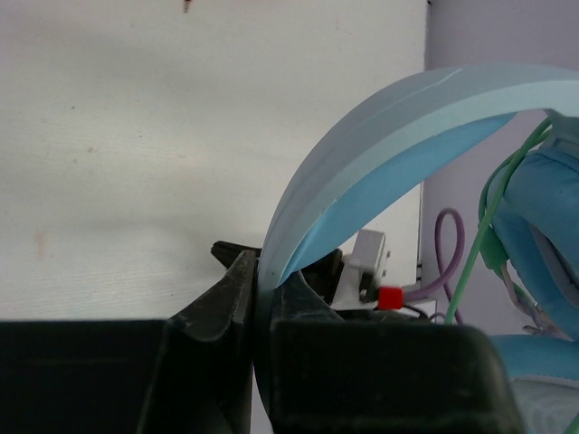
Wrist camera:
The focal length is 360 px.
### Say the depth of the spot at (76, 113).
366 mm

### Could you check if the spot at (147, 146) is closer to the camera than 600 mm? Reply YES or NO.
YES

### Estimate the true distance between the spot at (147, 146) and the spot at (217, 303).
368 mm

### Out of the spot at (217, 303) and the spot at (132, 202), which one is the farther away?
the spot at (132, 202)

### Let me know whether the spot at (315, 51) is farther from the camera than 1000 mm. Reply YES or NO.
NO

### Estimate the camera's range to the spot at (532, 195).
134 mm

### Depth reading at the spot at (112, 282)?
397 mm

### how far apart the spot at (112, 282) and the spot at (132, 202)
93 mm

